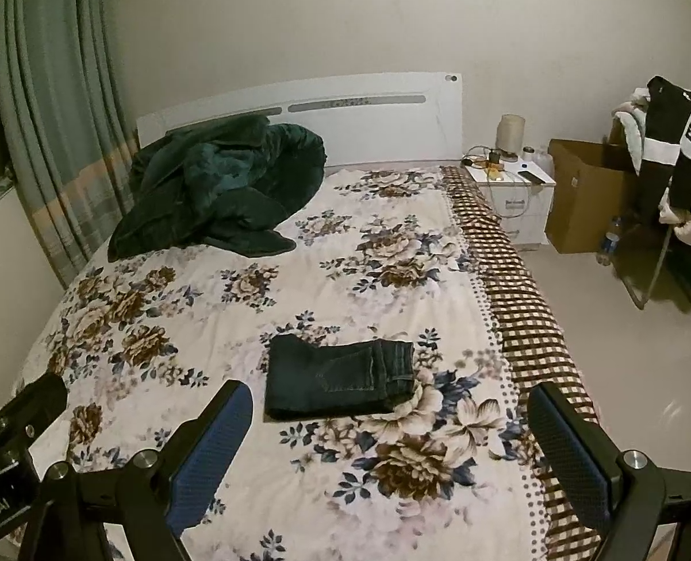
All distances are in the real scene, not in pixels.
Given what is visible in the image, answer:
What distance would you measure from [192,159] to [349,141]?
0.992 meters

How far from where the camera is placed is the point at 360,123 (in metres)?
2.028

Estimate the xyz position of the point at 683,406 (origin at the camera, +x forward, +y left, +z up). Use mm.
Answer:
(1130, -1745, -672)

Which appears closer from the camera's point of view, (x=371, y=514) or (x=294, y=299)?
(x=371, y=514)

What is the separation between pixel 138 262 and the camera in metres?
1.475

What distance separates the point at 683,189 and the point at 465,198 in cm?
125.4

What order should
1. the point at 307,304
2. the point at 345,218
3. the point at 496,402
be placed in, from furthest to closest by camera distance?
1. the point at 345,218
2. the point at 307,304
3. the point at 496,402

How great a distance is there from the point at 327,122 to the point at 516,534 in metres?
2.173

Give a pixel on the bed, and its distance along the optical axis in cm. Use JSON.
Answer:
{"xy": [333, 497], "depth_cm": 68.0}

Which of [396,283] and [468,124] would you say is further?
[468,124]

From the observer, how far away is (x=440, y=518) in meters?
0.613

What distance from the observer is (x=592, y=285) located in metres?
1.921

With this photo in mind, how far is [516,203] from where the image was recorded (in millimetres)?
1959

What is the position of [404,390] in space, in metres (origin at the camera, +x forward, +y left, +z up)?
(0.819, -0.138, -0.266)

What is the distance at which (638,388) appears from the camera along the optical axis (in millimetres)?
1302

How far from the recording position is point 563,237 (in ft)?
6.922

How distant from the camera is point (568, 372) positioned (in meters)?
0.828

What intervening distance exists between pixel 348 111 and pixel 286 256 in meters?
1.121
